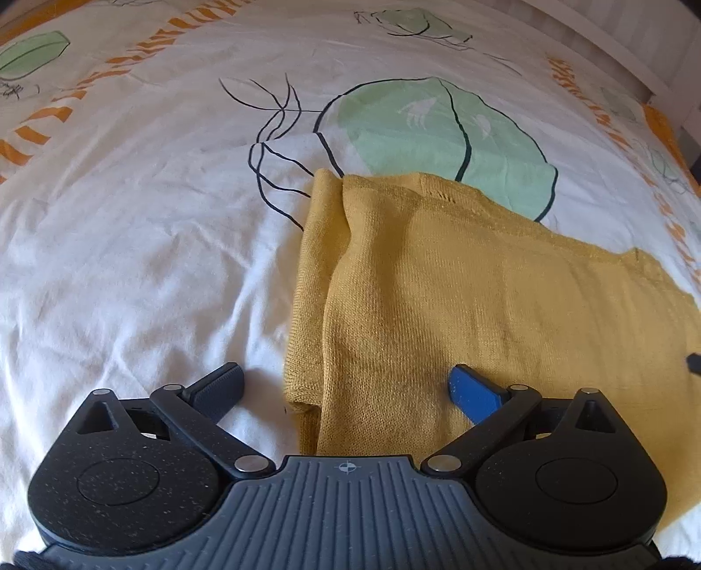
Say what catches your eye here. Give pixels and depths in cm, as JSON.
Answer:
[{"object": "mustard-yellow knit garment", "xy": [460, 281], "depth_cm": 17.9}, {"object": "bed sheet", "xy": [132, 211], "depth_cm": 16.8}]

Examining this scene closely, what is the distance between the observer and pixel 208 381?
0.348ft

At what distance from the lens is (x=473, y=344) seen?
15.8 cm

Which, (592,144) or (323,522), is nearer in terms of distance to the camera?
(323,522)

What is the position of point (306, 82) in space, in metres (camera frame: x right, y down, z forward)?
(-0.043, -0.224, 0.293)

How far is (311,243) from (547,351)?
15.0 cm

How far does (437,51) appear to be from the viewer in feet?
1.397

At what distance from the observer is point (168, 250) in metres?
0.158

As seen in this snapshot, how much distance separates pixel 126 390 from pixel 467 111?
0.396 metres

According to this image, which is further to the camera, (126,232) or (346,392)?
(126,232)

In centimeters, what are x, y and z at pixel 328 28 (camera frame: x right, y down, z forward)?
(-3.0, -44.3, 41.3)

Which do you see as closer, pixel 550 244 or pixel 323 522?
pixel 323 522

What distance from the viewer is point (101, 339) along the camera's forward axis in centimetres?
12.6

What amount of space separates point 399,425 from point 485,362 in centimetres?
5.7

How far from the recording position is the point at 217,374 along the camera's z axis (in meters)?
0.114

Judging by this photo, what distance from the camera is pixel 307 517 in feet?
0.152

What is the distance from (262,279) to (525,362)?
14.7 cm

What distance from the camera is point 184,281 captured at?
5.94 inches
